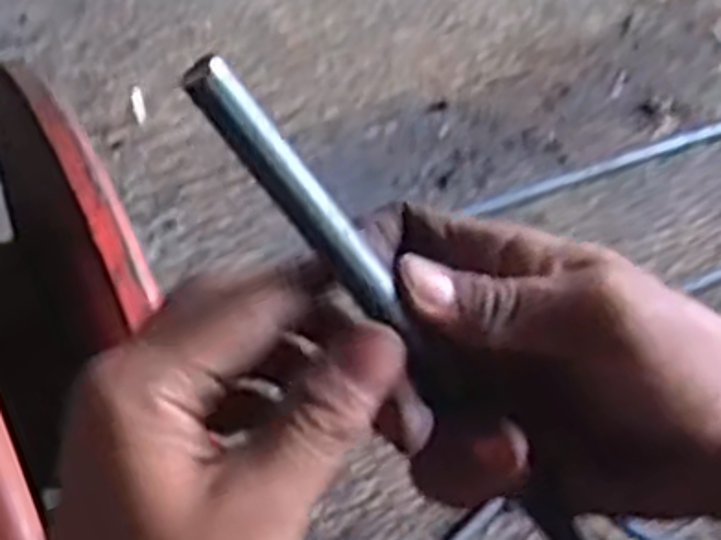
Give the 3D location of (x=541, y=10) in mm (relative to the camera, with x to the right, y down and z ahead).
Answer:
(194, -284, 1240)

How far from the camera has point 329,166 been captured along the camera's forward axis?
1092 millimetres

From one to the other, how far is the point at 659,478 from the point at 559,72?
35.58 inches

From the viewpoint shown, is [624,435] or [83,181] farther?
[83,181]

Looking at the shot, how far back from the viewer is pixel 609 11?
1.242 meters

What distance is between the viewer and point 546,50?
1.198 m

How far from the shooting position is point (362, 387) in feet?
0.876

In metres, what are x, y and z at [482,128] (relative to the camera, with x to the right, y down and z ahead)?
(0.118, -0.141, 1.119)

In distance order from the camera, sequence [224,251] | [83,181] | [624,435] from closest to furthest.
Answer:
1. [624,435]
2. [83,181]
3. [224,251]

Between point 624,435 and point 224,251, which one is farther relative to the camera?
point 224,251

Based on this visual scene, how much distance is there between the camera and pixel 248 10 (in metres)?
1.228

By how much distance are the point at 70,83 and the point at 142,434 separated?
0.916m

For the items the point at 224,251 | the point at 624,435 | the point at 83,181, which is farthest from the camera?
the point at 224,251

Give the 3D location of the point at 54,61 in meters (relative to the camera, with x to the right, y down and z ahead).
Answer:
(-0.318, -0.215, 1.109)

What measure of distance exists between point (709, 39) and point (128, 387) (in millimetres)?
1102

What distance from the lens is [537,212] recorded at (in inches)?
41.44

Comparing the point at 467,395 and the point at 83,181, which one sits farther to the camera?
the point at 83,181

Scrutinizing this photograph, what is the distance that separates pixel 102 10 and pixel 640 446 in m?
1.000

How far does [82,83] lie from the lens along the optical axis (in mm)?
1106

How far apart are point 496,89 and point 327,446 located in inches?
36.56

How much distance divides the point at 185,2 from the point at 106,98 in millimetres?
182

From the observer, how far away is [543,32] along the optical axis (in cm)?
121.8

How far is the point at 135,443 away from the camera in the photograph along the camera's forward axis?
0.825 feet
